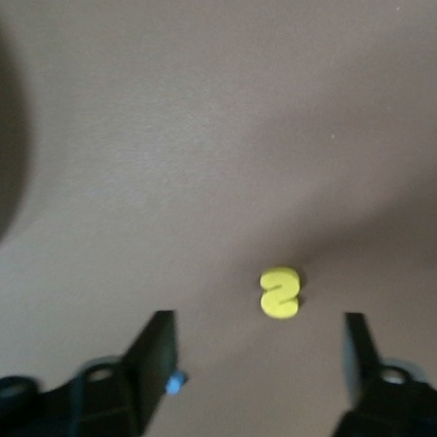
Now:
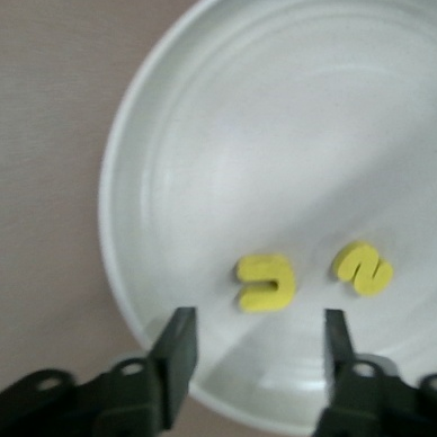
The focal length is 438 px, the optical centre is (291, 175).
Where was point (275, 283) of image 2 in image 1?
out of view
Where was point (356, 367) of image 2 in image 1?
on the gripper
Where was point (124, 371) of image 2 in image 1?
on the gripper
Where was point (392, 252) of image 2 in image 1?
out of view
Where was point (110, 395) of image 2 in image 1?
on the gripper
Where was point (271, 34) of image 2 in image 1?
out of view
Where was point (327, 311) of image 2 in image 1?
on the gripper
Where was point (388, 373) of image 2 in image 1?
on the gripper
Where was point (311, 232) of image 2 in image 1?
out of view
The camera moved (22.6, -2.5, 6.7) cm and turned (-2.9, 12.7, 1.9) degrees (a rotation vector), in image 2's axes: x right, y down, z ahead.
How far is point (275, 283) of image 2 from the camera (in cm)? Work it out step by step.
Same point in image 1: out of view, so can't triangulate
Depth by eye ≈ 19.1 cm
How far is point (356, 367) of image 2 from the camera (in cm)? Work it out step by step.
Same point in image 1: it moves with the camera, so can't triangulate
Depth by eye ≈ 11.6 cm
